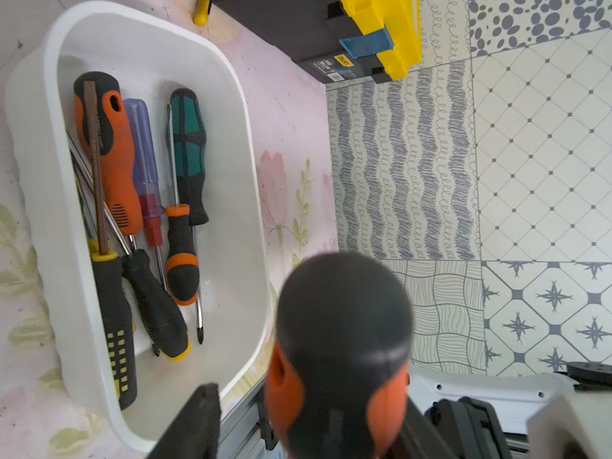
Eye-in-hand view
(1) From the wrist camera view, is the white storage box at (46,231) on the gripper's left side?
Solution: Yes
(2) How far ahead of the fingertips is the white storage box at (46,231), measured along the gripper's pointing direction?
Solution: 9.5 centimeters
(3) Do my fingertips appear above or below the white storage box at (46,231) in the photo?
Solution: Below
